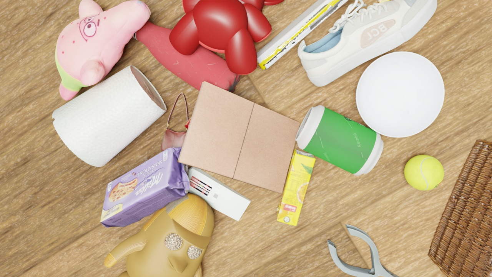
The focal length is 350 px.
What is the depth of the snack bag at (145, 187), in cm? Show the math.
Edges: (100, 220), (186, 173)
Real size across the line of sight ≈ 18.7 cm
Size in the image = √((186 - 100)² + (220 - 173)²) = 98 px
Distance from the camera = focal length × real size / size in the image = 350 × 18.7 / 98 = 66.8 cm
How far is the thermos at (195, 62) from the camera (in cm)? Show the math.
Edges: (140, 28), (233, 90)
Real size across the line of sight ≈ 20.8 cm
Size in the image = √((233 - 140)² + (90 - 28)²) = 112 px
Distance from the camera = focal length × real size / size in the image = 350 × 20.8 / 112 = 65.0 cm
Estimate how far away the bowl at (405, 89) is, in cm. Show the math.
Edges: (355, 94), (444, 94)
Real size across the line of sight ≈ 16.0 cm
Size in the image = 444 - 355 = 89 px
Distance from the camera = focal length × real size / size in the image = 350 × 16.0 / 89 = 62.9 cm
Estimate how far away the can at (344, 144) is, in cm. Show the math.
Edges: (301, 122), (379, 159)
Real size across the line of sight ≈ 15.6 cm
Size in the image = √((379 - 301)² + (159 - 122)²) = 86 px
Distance from the camera = focal length × real size / size in the image = 350 × 15.6 / 86 = 63.5 cm
